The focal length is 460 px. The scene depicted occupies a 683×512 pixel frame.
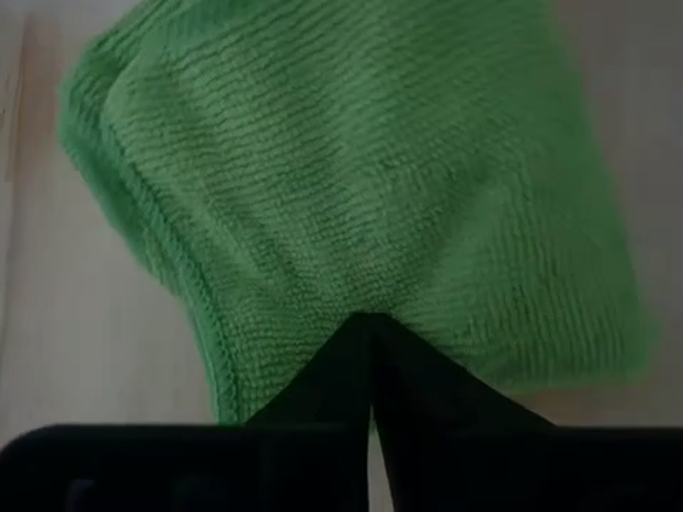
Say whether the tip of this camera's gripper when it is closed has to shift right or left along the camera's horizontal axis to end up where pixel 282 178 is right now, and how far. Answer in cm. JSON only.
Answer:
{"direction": "left", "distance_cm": 2.1}

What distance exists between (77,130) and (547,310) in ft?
0.37

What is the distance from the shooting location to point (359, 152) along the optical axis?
97 millimetres

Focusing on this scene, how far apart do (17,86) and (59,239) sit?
0.07 m

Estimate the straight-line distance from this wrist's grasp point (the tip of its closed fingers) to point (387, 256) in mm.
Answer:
22

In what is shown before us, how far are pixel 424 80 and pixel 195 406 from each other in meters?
0.12

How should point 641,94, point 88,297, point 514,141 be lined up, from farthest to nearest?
point 88,297
point 641,94
point 514,141

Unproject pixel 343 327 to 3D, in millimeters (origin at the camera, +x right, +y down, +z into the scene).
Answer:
(0, 15, 95)

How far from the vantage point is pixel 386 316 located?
0.10 meters

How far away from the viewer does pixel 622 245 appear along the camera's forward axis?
0.10 m

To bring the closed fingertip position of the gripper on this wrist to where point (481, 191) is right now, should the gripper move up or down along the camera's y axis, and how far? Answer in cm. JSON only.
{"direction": "up", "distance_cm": 3.4}

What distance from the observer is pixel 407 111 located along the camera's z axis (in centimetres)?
9.5

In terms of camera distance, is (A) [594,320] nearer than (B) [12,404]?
Yes

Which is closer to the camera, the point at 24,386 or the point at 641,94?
the point at 641,94

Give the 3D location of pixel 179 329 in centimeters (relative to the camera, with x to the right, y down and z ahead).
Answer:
(-5.3, 2.4, 15.0)

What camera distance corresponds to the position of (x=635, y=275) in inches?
4.47

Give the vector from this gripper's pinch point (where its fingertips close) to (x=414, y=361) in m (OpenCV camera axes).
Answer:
(0.004, -0.002, -0.031)

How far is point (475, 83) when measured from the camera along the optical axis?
0.10 meters

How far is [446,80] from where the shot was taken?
0.10 metres

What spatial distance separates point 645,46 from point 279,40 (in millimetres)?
94

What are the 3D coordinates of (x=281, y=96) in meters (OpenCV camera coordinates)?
(-0.013, -0.033, 0.096)

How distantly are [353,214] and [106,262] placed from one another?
0.11 meters

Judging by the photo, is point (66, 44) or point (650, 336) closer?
point (650, 336)

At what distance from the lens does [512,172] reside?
0.320 ft

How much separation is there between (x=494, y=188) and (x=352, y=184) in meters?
0.03

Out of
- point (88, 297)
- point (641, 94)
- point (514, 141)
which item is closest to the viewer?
point (514, 141)

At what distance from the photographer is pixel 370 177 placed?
0.10m
